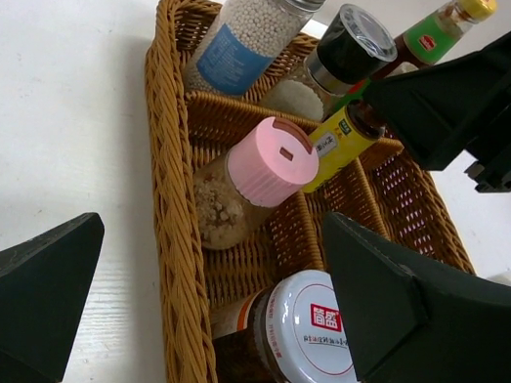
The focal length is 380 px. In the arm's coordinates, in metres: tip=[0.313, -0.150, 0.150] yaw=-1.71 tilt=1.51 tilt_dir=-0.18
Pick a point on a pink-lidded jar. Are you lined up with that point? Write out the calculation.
Pink-lidded jar: at (254, 179)
Going straight down, the gripper lands at: (115, 311)
Offset right in the image ~ 0.045 m
Offset up in the image ~ 0.057 m
Image right, in the arm's axes = (cos(yaw), sin(yaw)) = (cos(-1.71), sin(-1.71)) = (-0.139, -0.990)
Image up, in the arm's axes = (-sin(yaw), cos(yaw)) = (0.990, -0.139)
Move = offset right * image right + offset up * image up = 0.045 * (-0.139, -0.990) + 0.057 * (0.990, -0.139) = (0.050, -0.052) m
Target = tip + move = (0.313, -0.150) + (0.050, -0.052) = (0.363, -0.202) m
Length of the move = sqrt(0.050**2 + (-0.052)**2) = 0.072 m
Lined up (within 0.02 m)? 0.072 >= 0.02, so no
